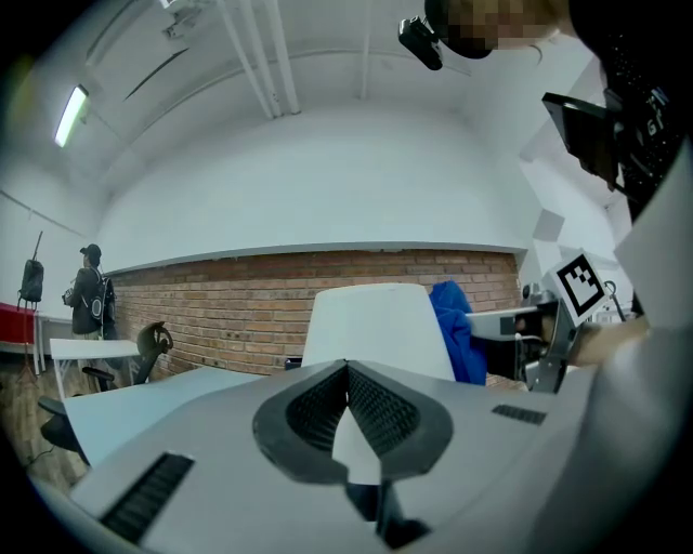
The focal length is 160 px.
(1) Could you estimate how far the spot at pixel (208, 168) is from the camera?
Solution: 96.2 centimeters
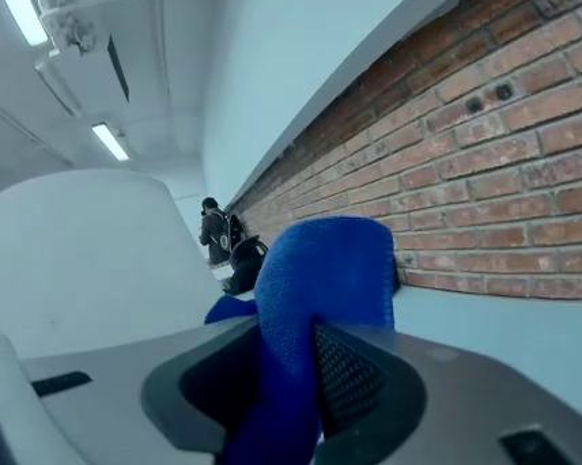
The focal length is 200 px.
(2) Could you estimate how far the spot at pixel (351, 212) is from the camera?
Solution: 78.9 centimeters
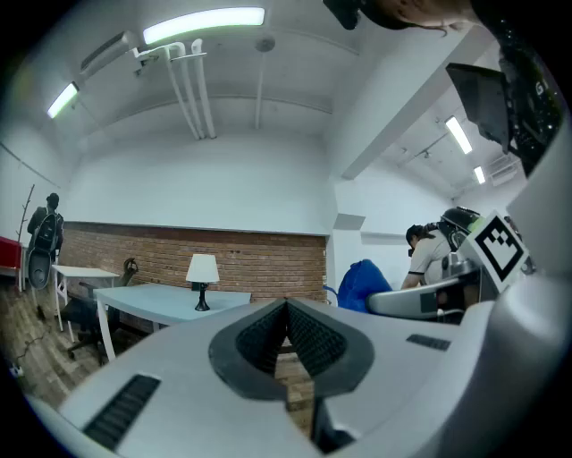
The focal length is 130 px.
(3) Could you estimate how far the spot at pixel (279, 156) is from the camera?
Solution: 177.2 centimeters
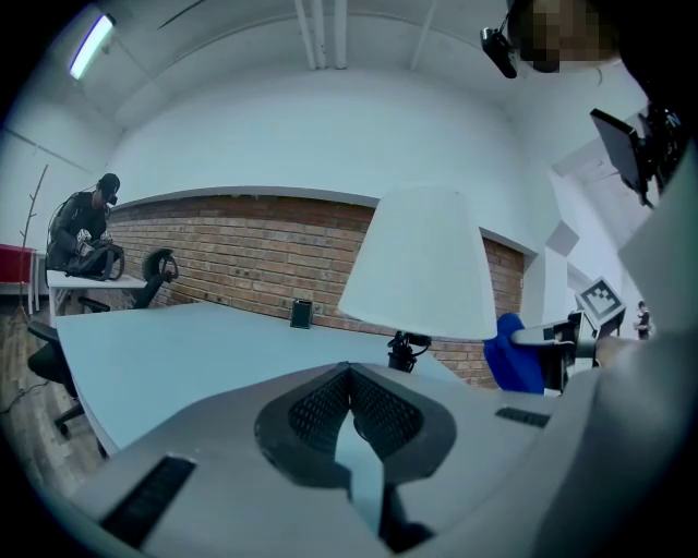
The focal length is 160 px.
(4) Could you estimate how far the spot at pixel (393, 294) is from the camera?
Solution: 15.4 centimeters
